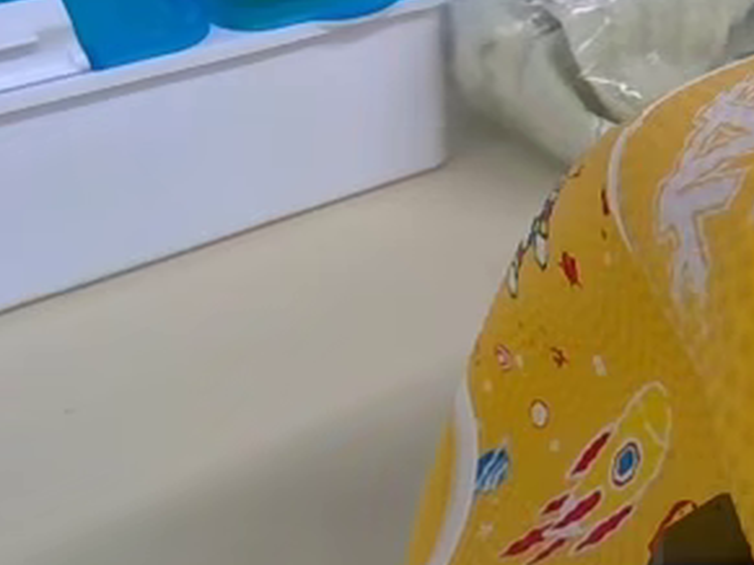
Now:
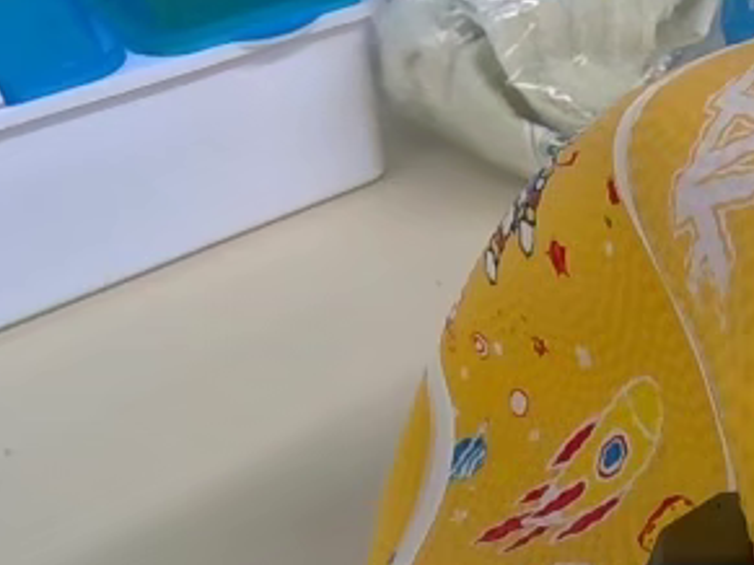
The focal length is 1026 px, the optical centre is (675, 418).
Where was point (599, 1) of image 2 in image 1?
[675, 0]
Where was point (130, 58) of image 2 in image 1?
[214, 31]
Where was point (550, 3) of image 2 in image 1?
[627, 0]
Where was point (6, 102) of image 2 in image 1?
[92, 67]
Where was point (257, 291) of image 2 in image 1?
[319, 268]
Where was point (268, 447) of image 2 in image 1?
[324, 422]
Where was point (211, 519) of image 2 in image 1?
[265, 489]
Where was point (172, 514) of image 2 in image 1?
[227, 482]
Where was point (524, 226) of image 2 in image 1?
moved
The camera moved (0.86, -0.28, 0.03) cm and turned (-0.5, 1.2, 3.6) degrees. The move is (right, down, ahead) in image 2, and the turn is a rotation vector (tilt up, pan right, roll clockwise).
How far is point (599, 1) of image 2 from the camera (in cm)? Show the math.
Match in image 1: (675, 0)
Lens distortion: small
Without the rotation = (675, 0) rotated by (0.5, -1.2, -3.6) degrees = (627, -9)
Disparity in x = 627 - 599 = 28 px
Pixels from centre = 627 - 675 = -48 px
Depth = (focal length * move right - pixels from centre * move ahead) / disparity = (1026 * 0.86 - (-48) * 0.03) / 28 = (882.36 - (-1.44)) / 28 = 883.8 / 28 = 31.6 cm
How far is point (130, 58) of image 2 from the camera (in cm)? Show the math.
Match in image 1: (214, 31)
Lens distortion: small
Without the rotation = (214, 31) rotated by (0.5, -1.2, -3.6) degrees = (162, 48)
Disparity in x = 162 - 130 = 32 px
Pixels from centre = 162 - 675 = -513 px
Depth = (focal length * move right - pixels from centre * move ahead) / disparity = (1026 * 0.86 - (-513) * 0.03) / 32 = (882.36 - (-15.39)) / 32 = 897.75 / 32 = 28.1 cm
